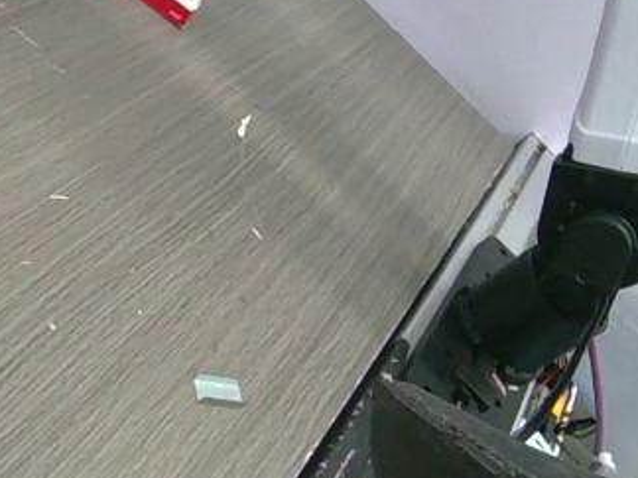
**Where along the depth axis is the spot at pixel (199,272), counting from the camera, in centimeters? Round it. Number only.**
44

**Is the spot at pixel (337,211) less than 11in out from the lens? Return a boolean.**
False

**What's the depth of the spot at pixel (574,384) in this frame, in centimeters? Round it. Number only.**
60

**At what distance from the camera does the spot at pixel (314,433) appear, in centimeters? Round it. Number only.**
43

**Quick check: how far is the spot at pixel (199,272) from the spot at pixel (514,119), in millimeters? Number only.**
460

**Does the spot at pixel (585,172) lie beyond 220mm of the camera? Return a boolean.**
True

